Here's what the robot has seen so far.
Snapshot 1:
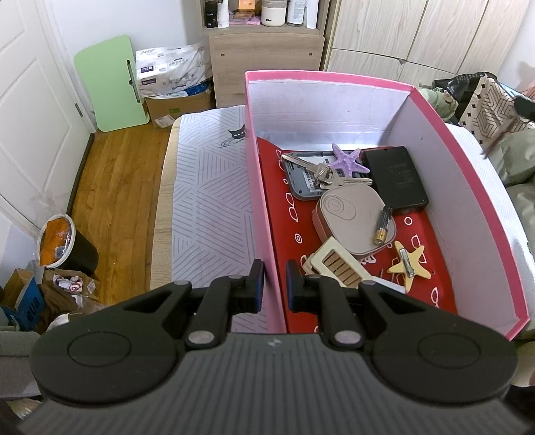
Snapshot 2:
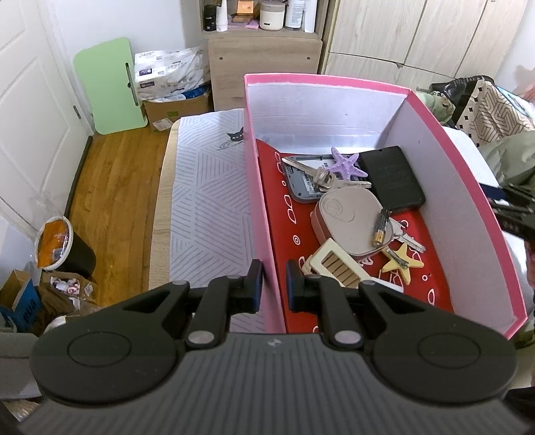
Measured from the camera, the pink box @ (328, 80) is 9.8 inches away.
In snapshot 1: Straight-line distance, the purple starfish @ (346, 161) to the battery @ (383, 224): 3.8 inches.
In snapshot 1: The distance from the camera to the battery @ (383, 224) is 8.8 inches.
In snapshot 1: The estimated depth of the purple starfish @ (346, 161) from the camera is 11.2 inches.
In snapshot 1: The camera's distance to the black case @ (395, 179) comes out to 10.8 inches.
